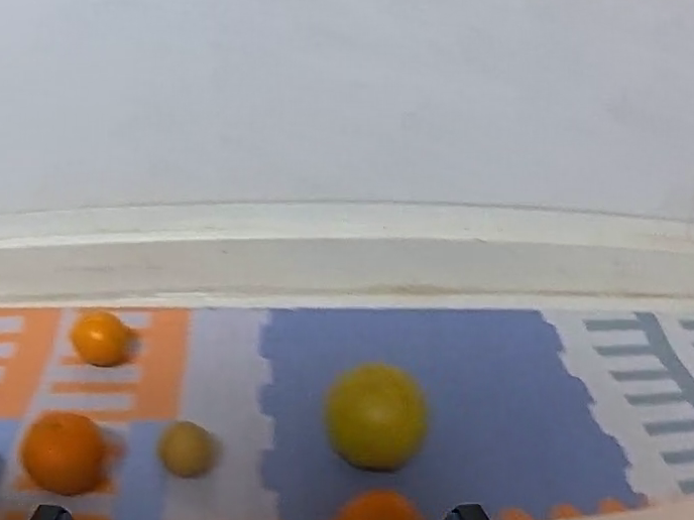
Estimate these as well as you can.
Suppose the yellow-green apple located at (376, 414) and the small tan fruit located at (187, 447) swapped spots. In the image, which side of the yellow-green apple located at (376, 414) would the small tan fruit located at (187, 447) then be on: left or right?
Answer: right
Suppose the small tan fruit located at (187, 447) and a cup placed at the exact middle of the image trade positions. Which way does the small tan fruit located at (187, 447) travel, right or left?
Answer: right
